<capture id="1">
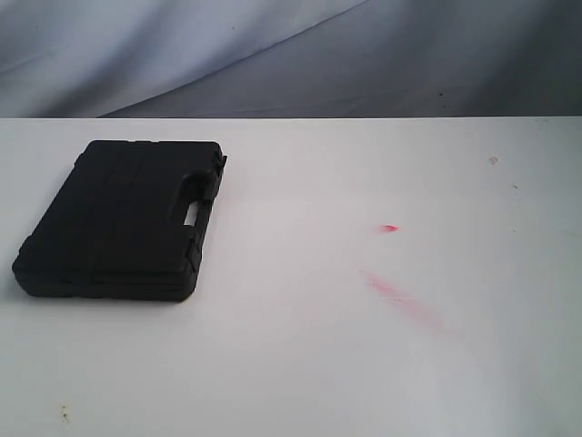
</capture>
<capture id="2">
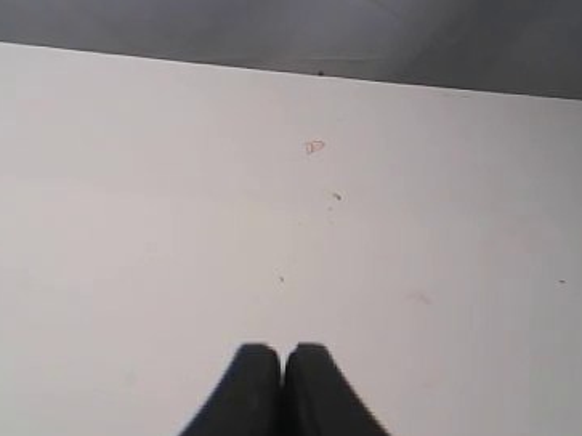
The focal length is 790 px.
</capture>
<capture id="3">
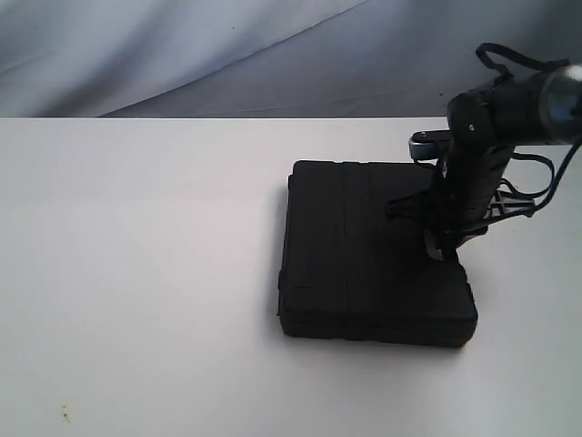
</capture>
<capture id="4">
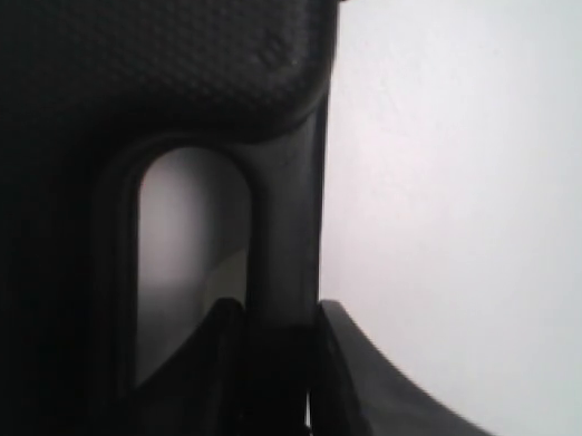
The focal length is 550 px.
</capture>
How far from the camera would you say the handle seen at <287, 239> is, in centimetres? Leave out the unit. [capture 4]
10.1
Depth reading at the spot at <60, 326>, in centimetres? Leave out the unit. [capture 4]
9.7
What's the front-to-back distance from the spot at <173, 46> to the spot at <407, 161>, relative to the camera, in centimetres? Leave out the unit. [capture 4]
5.6
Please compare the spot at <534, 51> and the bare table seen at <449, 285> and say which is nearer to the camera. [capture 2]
bare table seen at <449, 285>
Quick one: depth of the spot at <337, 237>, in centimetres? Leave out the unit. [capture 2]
48.3
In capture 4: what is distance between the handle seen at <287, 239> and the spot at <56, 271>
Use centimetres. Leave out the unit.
4.1
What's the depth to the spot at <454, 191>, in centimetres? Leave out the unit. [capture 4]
14.5
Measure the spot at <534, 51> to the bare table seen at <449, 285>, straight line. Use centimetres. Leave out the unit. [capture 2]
63.3
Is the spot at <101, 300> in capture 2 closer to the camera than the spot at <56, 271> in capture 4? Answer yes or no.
no
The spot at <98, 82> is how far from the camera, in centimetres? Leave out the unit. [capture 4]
8.7
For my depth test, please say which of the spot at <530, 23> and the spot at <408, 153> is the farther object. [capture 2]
spot at <530, 23>
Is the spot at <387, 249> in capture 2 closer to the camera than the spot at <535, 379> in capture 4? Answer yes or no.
no
